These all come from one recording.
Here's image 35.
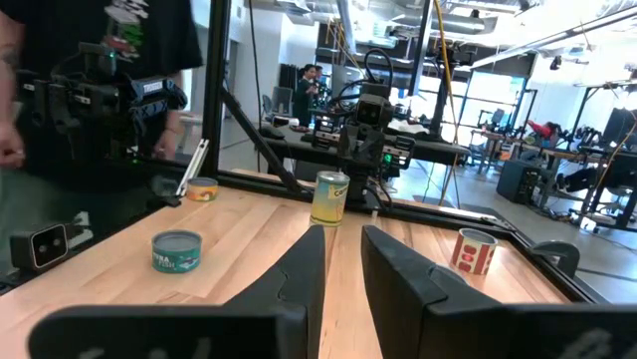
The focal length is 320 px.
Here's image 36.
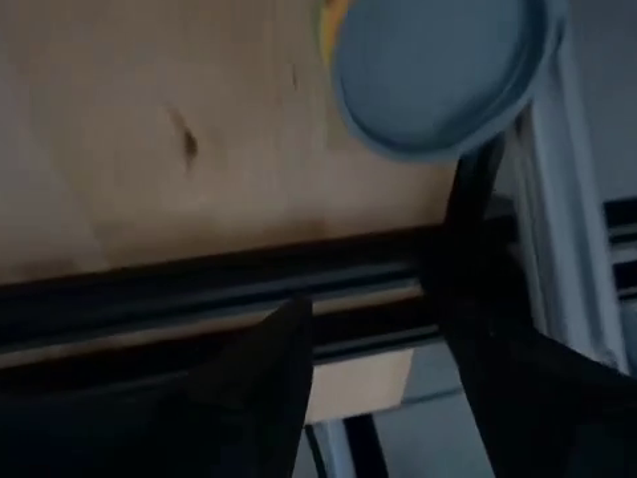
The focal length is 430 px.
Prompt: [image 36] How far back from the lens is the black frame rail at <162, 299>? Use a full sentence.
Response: The photo places the black frame rail at <162, 299> at a depth of 0.20 metres.

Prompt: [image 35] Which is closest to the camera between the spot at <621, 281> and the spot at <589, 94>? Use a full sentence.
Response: Measured from the camera, the closer of the spot at <621, 281> and the spot at <589, 94> is the spot at <621, 281>.

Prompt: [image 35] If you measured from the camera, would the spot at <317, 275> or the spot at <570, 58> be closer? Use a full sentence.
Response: Comparing how far the spot at <317, 275> and the spot at <570, 58> are from the camera, the nearer is the spot at <317, 275>.

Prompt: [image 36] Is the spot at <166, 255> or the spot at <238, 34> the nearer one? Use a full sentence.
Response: Comparing the spot at <166, 255> and the spot at <238, 34>, the smaller distance from the camera belongs to the spot at <238, 34>.

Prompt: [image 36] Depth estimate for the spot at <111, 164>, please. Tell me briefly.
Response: The spot at <111, 164> sits 0.17 metres from the camera.

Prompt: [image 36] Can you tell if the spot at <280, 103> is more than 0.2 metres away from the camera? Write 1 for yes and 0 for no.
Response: 0

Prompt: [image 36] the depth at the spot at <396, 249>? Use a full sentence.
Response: Along the camera's viewing axis, the spot at <396, 249> is 0.22 metres out.

